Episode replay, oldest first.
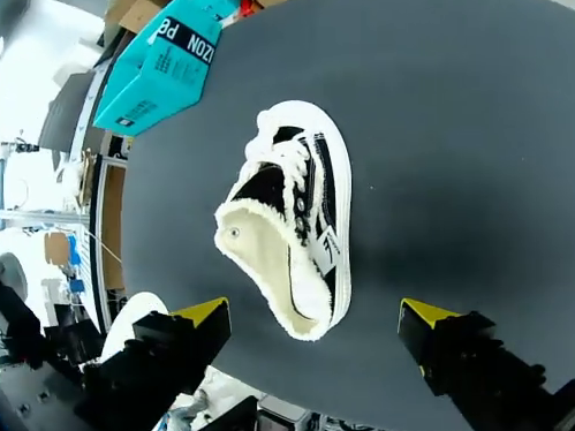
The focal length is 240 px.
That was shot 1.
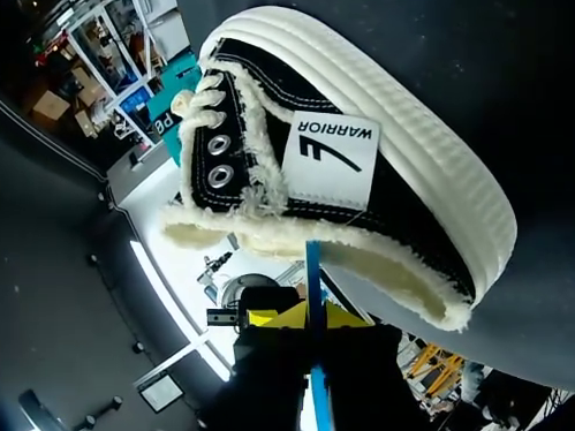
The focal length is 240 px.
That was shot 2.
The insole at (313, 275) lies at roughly 3.7 inches from the camera.
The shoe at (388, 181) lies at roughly 3.2 inches from the camera.
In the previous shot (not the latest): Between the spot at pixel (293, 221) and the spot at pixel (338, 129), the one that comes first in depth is the spot at pixel (293, 221).
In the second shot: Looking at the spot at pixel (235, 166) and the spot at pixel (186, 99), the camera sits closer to the spot at pixel (235, 166).
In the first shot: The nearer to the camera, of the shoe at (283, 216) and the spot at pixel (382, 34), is the shoe at (283, 216).
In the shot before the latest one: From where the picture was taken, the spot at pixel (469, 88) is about 7.4 inches away.
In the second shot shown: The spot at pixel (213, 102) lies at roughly 4.6 inches from the camera.
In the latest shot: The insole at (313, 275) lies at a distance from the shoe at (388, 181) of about 1.8 inches.
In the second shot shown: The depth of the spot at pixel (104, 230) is 100.9 inches.
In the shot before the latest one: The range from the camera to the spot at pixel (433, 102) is 8.3 inches.
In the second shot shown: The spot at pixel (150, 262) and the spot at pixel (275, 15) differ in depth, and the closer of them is the spot at pixel (275, 15).
